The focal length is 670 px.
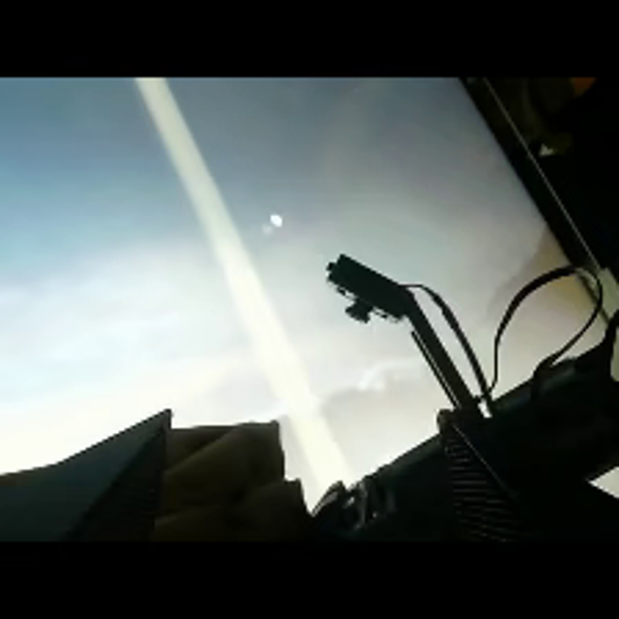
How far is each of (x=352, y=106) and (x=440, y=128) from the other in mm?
129

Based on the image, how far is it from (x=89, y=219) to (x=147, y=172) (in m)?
0.067

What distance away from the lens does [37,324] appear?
1.196 feet

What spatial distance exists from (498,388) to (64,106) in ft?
1.346

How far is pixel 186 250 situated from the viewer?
0.449m

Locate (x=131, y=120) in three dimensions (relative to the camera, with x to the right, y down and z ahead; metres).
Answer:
(-0.113, -0.144, 0.476)

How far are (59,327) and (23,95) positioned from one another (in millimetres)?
166

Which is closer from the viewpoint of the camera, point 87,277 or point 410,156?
point 87,277

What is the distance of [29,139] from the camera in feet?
1.375

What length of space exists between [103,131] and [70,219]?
8.4 cm

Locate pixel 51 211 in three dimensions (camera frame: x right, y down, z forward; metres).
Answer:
(-0.144, -0.066, 0.404)

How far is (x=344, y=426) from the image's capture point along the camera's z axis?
1.488 ft

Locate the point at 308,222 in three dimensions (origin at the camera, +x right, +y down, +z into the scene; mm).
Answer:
(16, -79, 535)

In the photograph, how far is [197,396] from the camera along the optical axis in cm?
40.0

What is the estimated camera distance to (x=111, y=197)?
1.426ft

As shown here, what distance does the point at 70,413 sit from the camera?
0.352 m

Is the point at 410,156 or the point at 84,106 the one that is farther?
the point at 410,156

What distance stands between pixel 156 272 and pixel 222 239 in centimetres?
6.5

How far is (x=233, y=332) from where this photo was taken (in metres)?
0.438

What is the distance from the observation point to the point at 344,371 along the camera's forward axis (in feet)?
1.565
